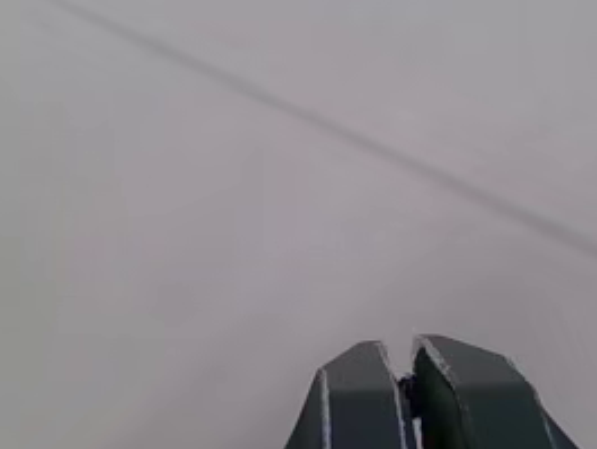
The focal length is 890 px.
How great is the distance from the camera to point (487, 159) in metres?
0.246

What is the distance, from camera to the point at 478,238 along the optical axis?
0.225 metres

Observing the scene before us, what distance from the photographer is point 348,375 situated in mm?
82

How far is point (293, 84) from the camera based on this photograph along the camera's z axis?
0.272 meters

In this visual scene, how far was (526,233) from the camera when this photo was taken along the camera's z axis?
22.5 centimetres

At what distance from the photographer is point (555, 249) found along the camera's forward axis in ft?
0.726

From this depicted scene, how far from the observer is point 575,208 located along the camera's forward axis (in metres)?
0.231

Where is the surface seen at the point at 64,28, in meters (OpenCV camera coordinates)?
(-0.076, -0.063, 0.296)

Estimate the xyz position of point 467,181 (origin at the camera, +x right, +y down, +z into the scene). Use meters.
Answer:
(0.045, -0.011, 0.240)

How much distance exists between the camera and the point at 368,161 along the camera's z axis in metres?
0.247

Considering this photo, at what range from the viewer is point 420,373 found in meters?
0.083
